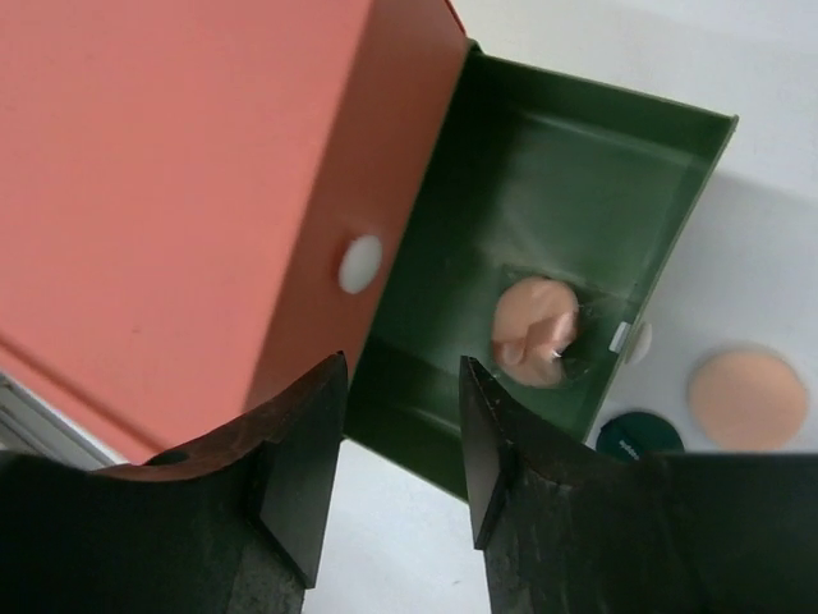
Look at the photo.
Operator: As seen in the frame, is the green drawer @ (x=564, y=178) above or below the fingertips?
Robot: above
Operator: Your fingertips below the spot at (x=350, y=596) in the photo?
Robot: no
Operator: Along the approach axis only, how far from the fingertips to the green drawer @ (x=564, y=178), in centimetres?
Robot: 12.9 cm
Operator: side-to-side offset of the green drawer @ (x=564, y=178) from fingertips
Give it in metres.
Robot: 0.077 m to the right
